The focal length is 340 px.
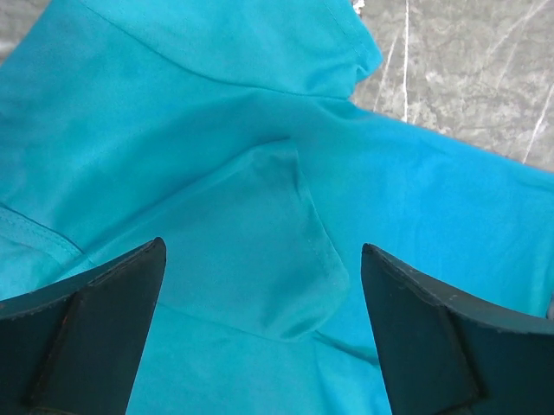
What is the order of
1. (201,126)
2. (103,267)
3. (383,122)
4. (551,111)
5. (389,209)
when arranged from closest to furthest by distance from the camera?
(103,267) < (201,126) < (383,122) < (389,209) < (551,111)

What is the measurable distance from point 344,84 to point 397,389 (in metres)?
0.193

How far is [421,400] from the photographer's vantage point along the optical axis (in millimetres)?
87

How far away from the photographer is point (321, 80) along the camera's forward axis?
0.754 feet

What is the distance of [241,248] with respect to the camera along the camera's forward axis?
240 mm

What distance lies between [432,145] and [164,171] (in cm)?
21.5

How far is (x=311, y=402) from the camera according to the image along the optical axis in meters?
0.298

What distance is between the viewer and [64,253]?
19.6 centimetres

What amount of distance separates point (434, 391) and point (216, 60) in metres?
0.196

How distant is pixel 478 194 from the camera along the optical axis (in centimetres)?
32.2

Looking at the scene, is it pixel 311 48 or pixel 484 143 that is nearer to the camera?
pixel 311 48

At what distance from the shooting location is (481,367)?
0.062 metres

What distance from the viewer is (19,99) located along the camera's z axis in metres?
0.173

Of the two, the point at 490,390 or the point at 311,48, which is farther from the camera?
the point at 311,48

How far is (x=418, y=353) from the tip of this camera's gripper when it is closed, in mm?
77

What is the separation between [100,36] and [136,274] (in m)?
0.139

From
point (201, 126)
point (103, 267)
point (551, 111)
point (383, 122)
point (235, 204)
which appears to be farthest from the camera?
point (551, 111)

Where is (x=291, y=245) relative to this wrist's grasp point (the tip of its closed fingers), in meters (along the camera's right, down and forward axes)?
(0.018, 0.009, 0.106)

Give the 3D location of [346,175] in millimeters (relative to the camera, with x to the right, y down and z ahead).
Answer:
(55, -27, 261)

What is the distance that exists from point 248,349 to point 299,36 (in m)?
0.228

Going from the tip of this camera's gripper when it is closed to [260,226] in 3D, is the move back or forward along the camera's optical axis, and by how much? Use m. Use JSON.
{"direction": "forward", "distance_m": 0.093}

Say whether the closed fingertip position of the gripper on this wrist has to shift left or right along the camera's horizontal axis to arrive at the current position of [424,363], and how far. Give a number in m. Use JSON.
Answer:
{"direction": "right", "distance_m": 0.044}

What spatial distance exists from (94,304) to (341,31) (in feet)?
0.732

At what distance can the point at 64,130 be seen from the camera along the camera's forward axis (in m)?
0.183

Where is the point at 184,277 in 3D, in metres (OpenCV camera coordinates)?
(-0.061, 0.045, 0.228)

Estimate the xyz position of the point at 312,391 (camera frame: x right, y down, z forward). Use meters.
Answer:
(0.033, 0.160, 0.296)

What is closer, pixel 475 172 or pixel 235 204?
pixel 235 204
